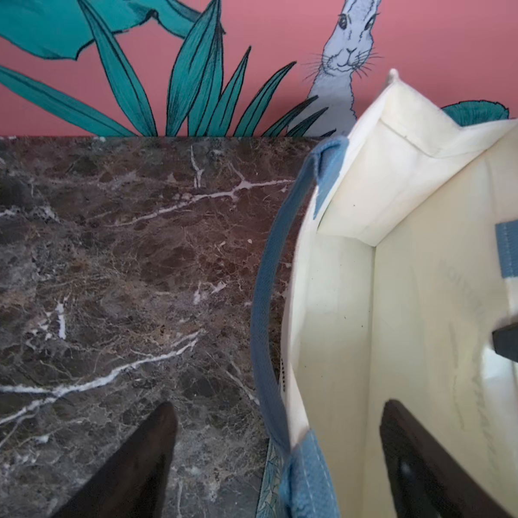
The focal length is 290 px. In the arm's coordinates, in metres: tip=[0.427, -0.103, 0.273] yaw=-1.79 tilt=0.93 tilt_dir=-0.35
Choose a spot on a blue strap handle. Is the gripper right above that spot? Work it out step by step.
Blue strap handle: at (323, 160)
Spot straight below the gripper: (241, 404)
Error right in the picture ≈ 0.033 m
Error up in the picture ≈ 0.127 m
Picture right, in the arm's axes = (cos(yaw), sin(yaw)) = (cos(-1.79), sin(-1.79)) = (-0.217, -0.976)
Picture up, in the arm's axes = (-sin(yaw), cos(yaw)) = (0.976, -0.217)
Move = error right × picture right + error up × picture up = 0.033 × (-0.217, -0.976) + 0.127 × (0.976, -0.217) = (0.117, -0.060) m
Goal = tip + move = (0.427, -0.103) + (0.117, -0.060) = (0.544, -0.163) m
Length of the move = √(0.117² + (-0.060)²) = 0.131 m
Lined up (within 0.02 m)? 0.131 ≥ 0.02, so no
